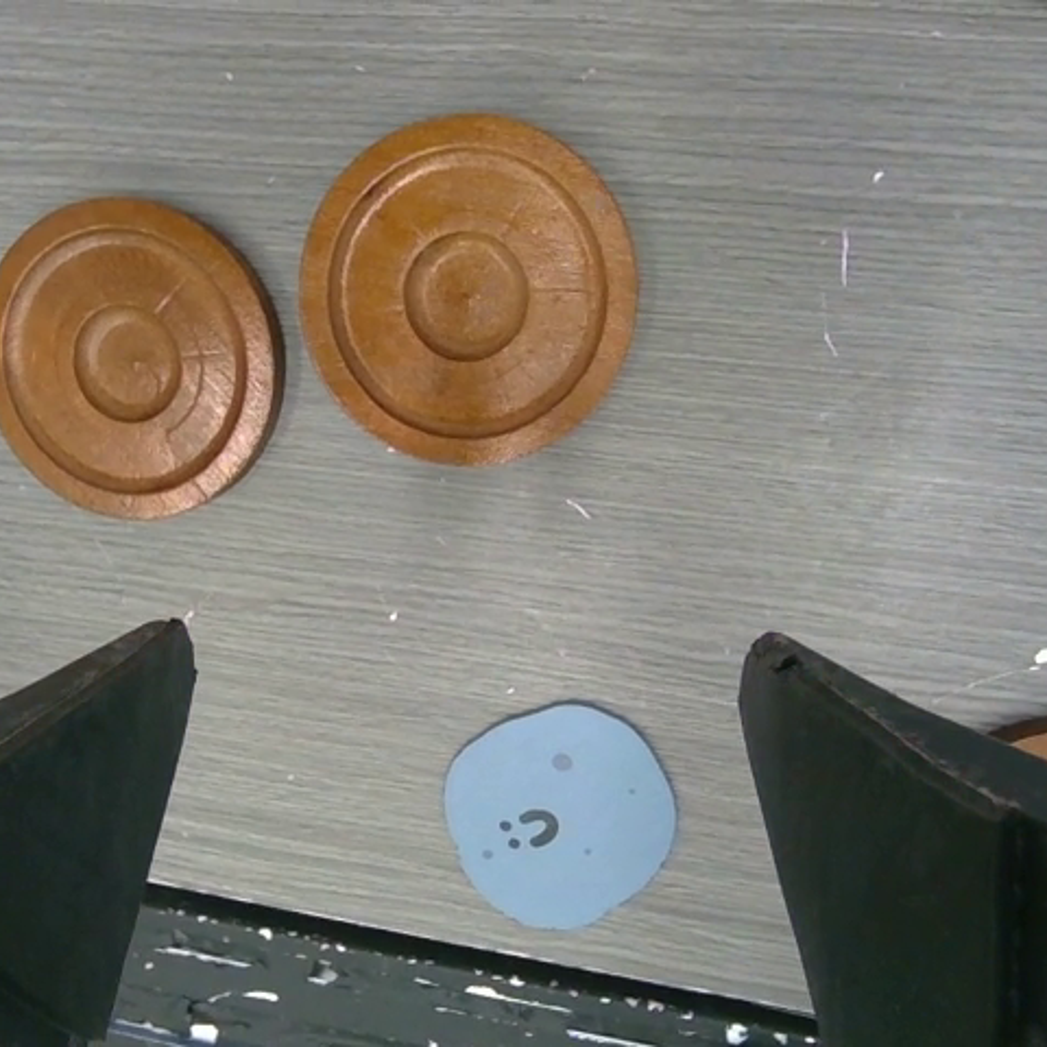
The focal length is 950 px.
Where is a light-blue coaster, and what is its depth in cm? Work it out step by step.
Location: (557, 786)
Endpoints: (465, 871), (655, 757)
Apparent span = sqrt((655 - 465)^2 + (871 - 757)^2) = 222 px
Real span: about 8.5 cm
Distance from the camera = focal length * real span / apparent span = 950 * 8.5 / 222 = 36.4 cm
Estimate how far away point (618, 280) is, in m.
0.29
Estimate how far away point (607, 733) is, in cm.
33.4
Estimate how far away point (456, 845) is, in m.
0.35
